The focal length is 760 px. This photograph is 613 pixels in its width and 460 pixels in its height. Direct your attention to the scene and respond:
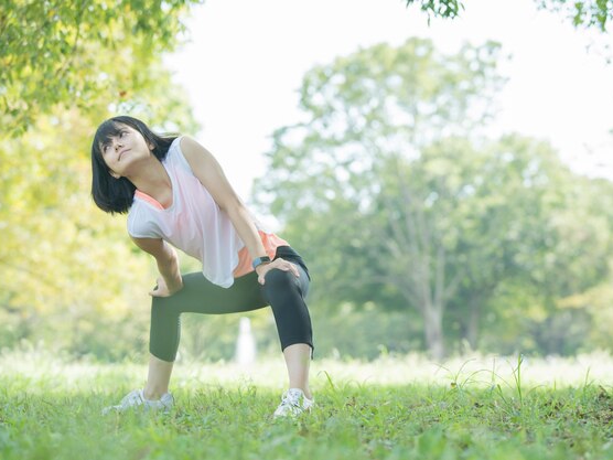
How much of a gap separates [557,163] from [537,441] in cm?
3026

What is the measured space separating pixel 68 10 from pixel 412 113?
24.9m

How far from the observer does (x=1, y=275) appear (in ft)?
57.9

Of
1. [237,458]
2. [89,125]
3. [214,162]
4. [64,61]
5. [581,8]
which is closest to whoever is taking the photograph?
[237,458]

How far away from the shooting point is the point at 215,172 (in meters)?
4.19

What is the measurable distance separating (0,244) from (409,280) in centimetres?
1961

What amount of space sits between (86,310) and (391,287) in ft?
49.1

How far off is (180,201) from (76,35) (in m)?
3.53

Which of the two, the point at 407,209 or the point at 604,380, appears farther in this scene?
the point at 407,209

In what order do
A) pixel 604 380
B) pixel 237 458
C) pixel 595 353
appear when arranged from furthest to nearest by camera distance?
pixel 595 353 → pixel 604 380 → pixel 237 458

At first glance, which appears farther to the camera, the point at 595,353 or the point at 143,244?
the point at 595,353

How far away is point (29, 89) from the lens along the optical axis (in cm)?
822

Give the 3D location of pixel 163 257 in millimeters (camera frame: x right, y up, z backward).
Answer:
(-826, -160, -4397)

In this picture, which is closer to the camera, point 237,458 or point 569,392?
point 237,458

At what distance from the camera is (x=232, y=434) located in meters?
3.28

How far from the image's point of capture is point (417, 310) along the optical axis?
115 ft

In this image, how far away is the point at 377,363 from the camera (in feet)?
30.9

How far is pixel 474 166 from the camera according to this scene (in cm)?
2983

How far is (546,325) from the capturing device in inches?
1798

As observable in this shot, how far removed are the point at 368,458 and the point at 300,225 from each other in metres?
29.1

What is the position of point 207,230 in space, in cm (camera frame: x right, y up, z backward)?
(-56, 0, -431)

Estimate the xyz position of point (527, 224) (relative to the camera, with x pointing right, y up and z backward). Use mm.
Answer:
(9452, 236, -32227)

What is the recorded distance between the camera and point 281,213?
105ft
